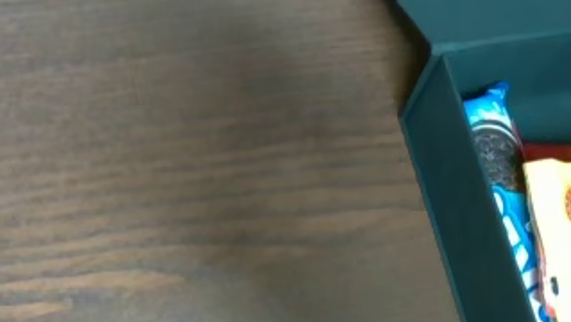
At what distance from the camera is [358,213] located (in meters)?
0.344

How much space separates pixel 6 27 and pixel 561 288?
0.350m

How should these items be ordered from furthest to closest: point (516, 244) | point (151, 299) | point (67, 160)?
point (67, 160)
point (151, 299)
point (516, 244)

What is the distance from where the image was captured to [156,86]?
1.206 ft

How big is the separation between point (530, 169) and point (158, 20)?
0.244 m

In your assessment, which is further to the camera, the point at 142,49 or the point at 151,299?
the point at 142,49

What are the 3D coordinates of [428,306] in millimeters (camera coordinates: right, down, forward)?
(83, 85, 326)

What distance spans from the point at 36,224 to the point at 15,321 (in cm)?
5.2

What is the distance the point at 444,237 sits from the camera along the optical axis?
332 millimetres

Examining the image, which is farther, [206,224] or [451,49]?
[206,224]

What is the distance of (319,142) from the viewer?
35.9 cm

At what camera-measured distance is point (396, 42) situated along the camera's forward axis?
0.387 meters

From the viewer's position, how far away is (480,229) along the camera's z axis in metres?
0.283

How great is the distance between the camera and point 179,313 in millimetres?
320

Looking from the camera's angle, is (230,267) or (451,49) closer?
(451,49)

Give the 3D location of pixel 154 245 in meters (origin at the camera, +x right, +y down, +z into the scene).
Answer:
(-0.071, 0.048, 0.333)

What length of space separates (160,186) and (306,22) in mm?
143

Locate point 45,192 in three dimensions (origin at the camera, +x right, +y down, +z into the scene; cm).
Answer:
(-13.2, 1.8, 34.1)

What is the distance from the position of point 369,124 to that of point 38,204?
196mm

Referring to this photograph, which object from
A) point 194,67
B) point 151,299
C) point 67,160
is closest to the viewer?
point 151,299

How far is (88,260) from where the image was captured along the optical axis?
32.9 centimetres

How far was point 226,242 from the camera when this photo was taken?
13.18 inches

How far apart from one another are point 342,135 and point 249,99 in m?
0.061
